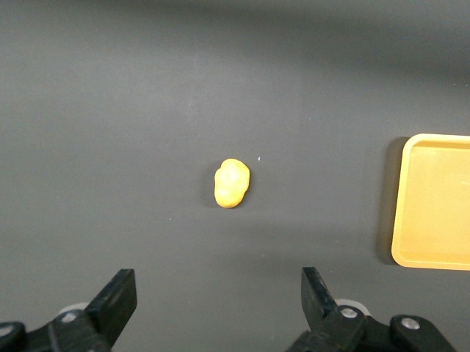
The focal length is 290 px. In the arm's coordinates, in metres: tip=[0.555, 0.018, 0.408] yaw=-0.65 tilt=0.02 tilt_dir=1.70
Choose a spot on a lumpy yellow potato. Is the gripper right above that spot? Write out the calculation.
Lumpy yellow potato: pixel (232, 176)
Going straight down, the gripper lands at: (234, 198)
Gap right in the picture ~ -0.004 m
Gap up in the picture ~ 0.041 m
Picture right, in the arm's axes = (cos(yaw), sin(yaw)) = (cos(-0.65), sin(-0.65)) = (0.796, -0.605)
Picture up, in the arm's axes = (-sin(yaw), cos(yaw)) = (0.605, 0.796)
Move = gap right * picture right + gap up * picture up = -0.004 * (0.796, -0.605) + 0.041 * (0.605, 0.796) = (0.022, 0.035) m
New position = tip + move = (0.555, 0.018) + (0.022, 0.035) = (0.577, 0.053) m
Length of the move = sqrt(0.022**2 + 0.035**2) = 0.041 m
Lined up (within 0.02 m)? 0.041 >= 0.02, so no
